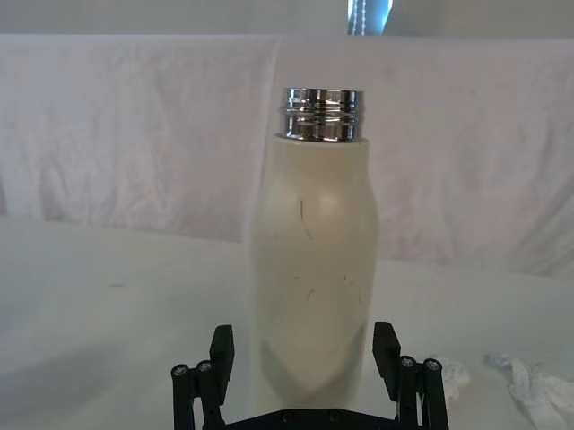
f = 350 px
Operator: How far is the upright thermos at (x=317, y=270) from me, looking through this camera?
A) 154 mm B) 241 mm
Robot: A
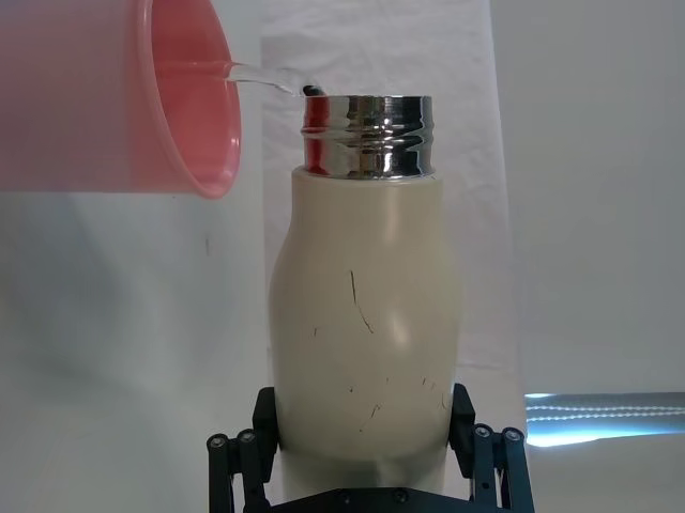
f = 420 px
Operator: How far is the point at (x=151, y=472) from me, looking through this camera?
A) 237 mm B) 101 mm C) 362 mm D) 155 mm
Robot: A
